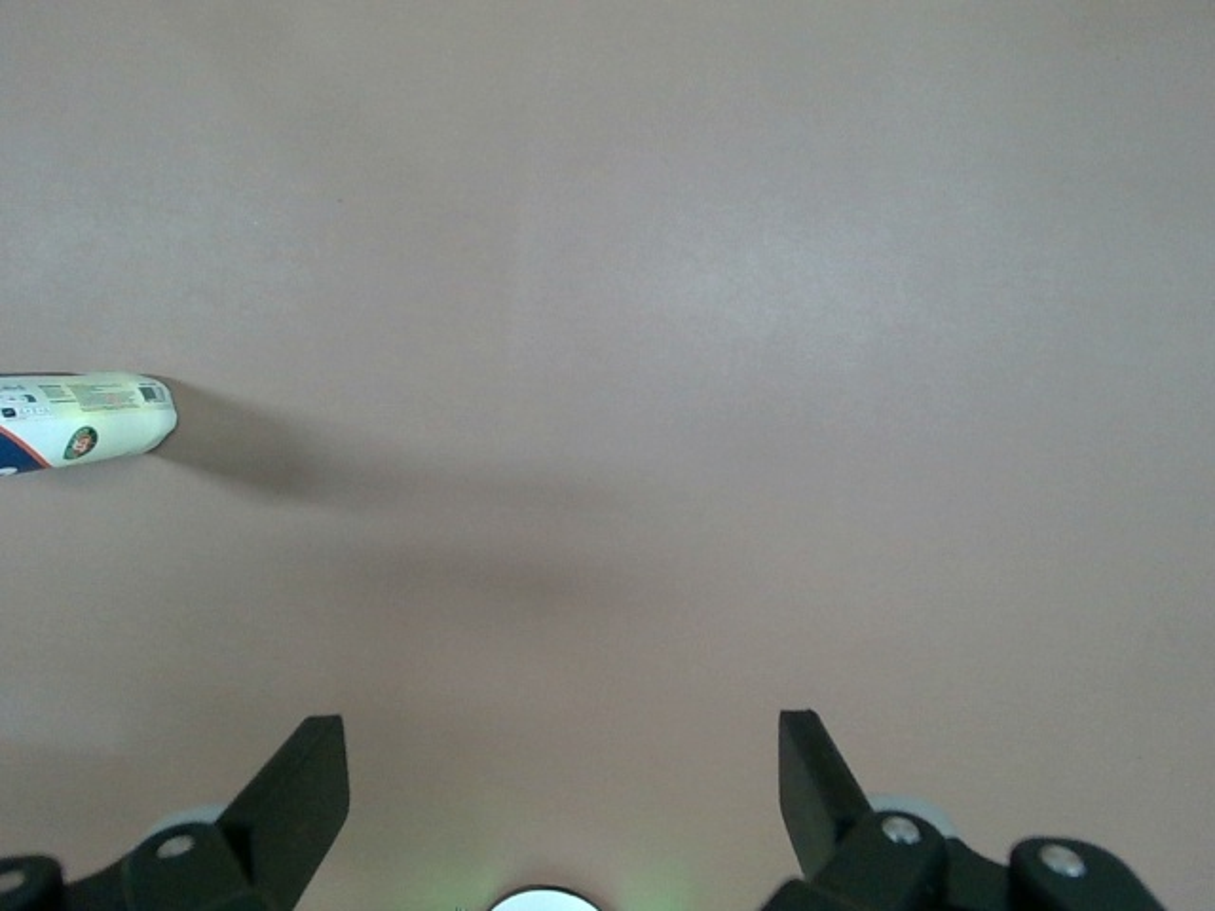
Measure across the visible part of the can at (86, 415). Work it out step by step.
True size ≈ 7.0 cm
Opposite edges: (86, 374), (88, 462)
Size in the image = √((88 − 86)² + (462 − 374)²) = 88 px
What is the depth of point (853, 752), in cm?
66.9
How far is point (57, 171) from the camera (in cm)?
63.9
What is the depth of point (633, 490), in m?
0.649
